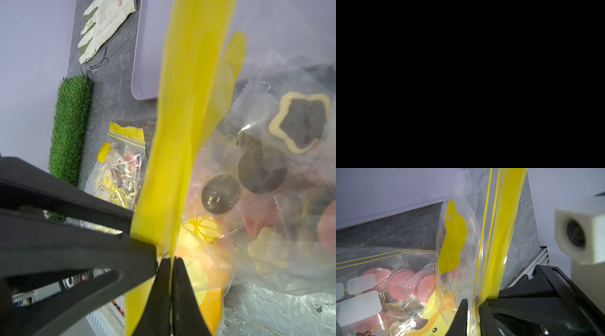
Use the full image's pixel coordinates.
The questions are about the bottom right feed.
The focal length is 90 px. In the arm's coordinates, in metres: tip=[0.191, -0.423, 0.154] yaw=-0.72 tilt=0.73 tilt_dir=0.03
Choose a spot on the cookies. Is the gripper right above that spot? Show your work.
Cookies: at (401, 282)
Where the gripper would land: (438, 275)
Gap right in the image ≈ -0.064 m
Gap up in the image ≈ 0.001 m
Image right, in the arm's axes = (cos(yaw), sin(yaw)) = (cos(-0.72), sin(-0.72)) = (0.752, -0.659)
Image up, in the arm's axes = (-sin(yaw), cos(yaw)) = (0.659, 0.752)
Move = gap right × image right + gap up × image up = -0.064 × (0.752, -0.659) + 0.001 × (0.659, 0.752) = (-0.047, 0.043) m
Goal = tip + move = (0.191, -0.423) + (-0.047, 0.043) = (0.144, -0.380) m
Length of the move = √((-0.047)² + 0.043²) = 0.064 m
Lined up (within 0.02 m)? 0.064 ≥ 0.02, so no
